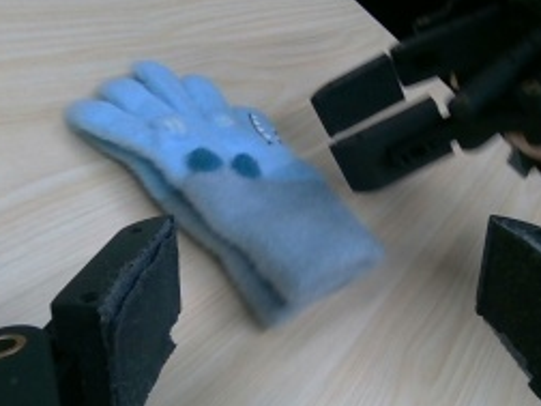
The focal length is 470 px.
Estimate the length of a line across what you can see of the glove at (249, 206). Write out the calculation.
True span ≈ 12.9 cm
Edge pixels: (125, 78), (331, 291)
Span in the image = √((331 − 125)² + (291 − 78)²) = 296 px
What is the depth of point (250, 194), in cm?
18.8
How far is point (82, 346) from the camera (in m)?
0.067
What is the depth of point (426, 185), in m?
0.307
